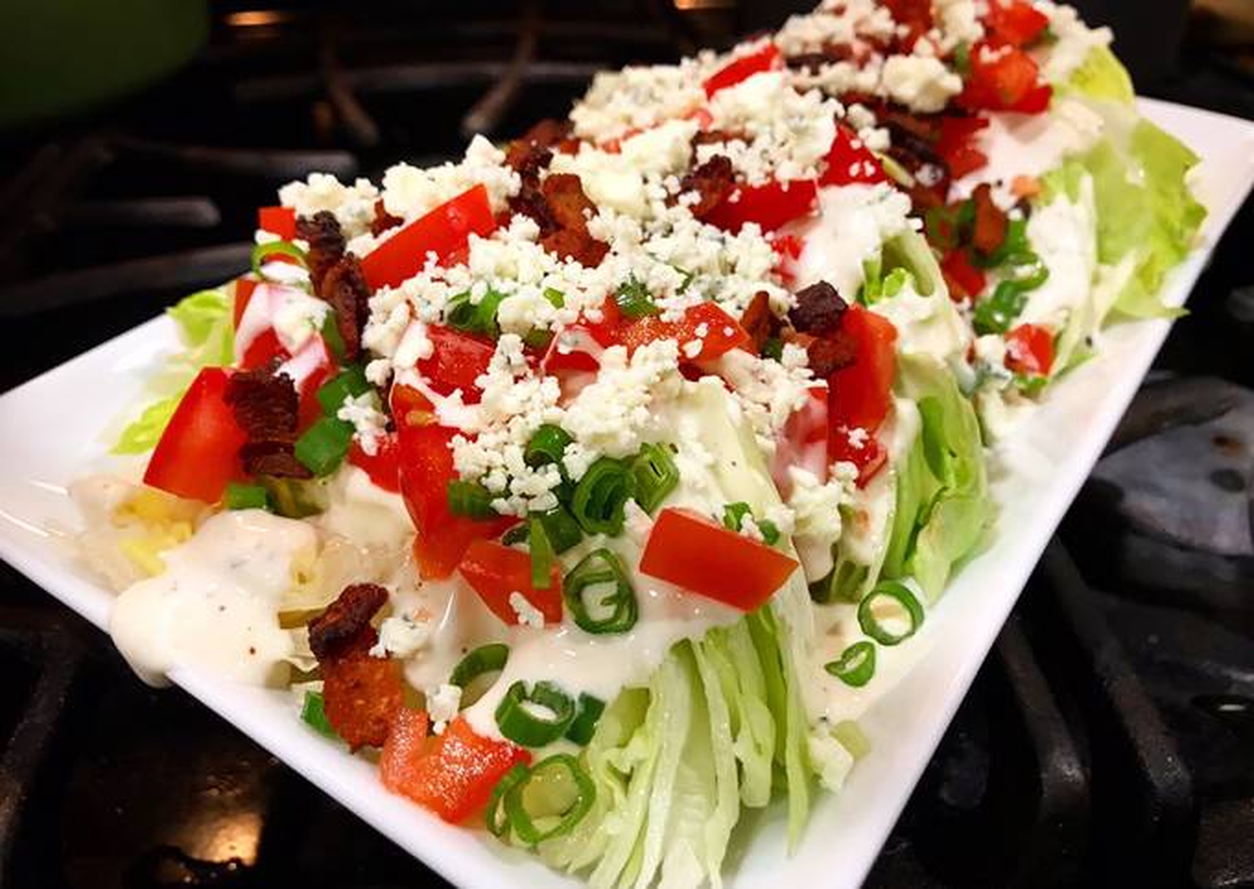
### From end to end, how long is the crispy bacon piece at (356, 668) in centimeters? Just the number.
2.3

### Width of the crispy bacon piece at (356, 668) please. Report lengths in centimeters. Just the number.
1.1

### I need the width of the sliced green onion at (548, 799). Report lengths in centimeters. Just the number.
1.3

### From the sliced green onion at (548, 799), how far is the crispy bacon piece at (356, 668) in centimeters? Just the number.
3.4

